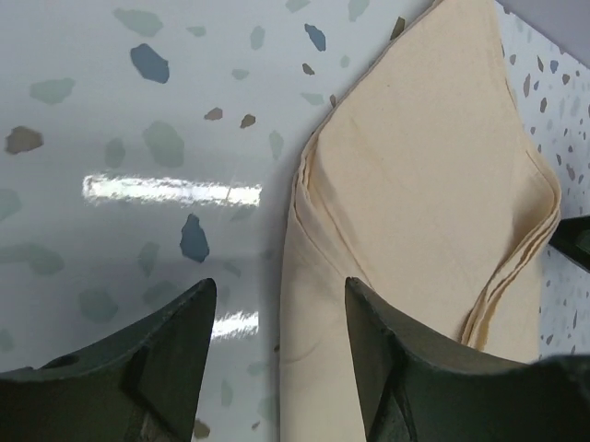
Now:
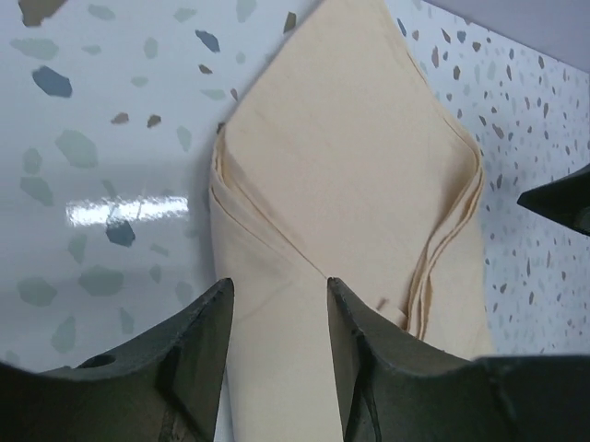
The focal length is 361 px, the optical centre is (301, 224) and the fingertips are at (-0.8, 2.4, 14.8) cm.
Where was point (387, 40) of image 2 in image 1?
[488, 58]
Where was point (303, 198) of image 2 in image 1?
[383, 225]
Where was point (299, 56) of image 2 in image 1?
[403, 65]
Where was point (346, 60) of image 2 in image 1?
[447, 75]
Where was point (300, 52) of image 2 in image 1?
[404, 59]
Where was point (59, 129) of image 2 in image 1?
[148, 119]
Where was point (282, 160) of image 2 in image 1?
[369, 179]
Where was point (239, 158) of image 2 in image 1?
[328, 172]
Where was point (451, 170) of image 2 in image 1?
[523, 209]
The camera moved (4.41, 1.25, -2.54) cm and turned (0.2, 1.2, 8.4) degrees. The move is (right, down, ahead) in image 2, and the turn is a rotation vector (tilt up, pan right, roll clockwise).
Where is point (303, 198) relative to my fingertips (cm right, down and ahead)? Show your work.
Same point in image 1: (383, 225)
Lens distortion: small
Without the rotation = (383, 225) rotated by (-0.2, -1.2, -8.4) degrees = (374, 215)
Parallax in x = 374 - 303 = 71 px
Pixels from centre = 374 - 301 = 73 px
Depth = (focal length * move right - pixels from centre * move ahead) / parallax = (361 * 4.41 - 73 * (-2.54)) / 71 = (1592.01 - (-185.42)) / 71 = 1777.43 / 71 = 25.0 cm
Right of the camera = (x - centre x) * depth / focal length = (303 - 301) * 25.0 / 361 = 0.1 cm
Down from the camera = (y - centre y) * depth / focal length = (198 - 224) * 25.0 / 361 = -1.8 cm
Offset = (right, down, depth) - fingertips = (0.1, -1.8, 25.0) - (-0.8, 2.4, 14.8) = (0.9, -4.2, 10.2) cm
Between the fingers? no
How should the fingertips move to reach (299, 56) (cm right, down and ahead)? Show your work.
Same point in image 1: (403, 65)
Lens distortion: small
Without the rotation = (403, 65) rotated by (-0.2, -1.2, -8.4) degrees = (371, 55)
Parallax in x = 371 - 299 = 72 px
Pixels from centre = 371 - 301 = 70 px
Depth = (focal length * move right - pixels from centre * move ahead) / parallax = (361 * 4.41 - 70 * (-2.54)) / 72 = (1592.01 - (-177.8)) / 72 = 1769.81 / 72 = 24.6 cm
Right of the camera = (x - centre x) * depth / focal length = (299 - 301) * 24.6 / 361 = -0.1 cm
Down from the camera = (y - centre y) * depth / focal length = (56 - 224) * 24.6 / 361 = -11.4 cm
Offset = (right, down, depth) - fingertips = (-0.1, -11.4, 24.6) - (-0.8, 2.4, 14.8) = (0.7, -13.8, 9.8) cm
Between the fingers? no
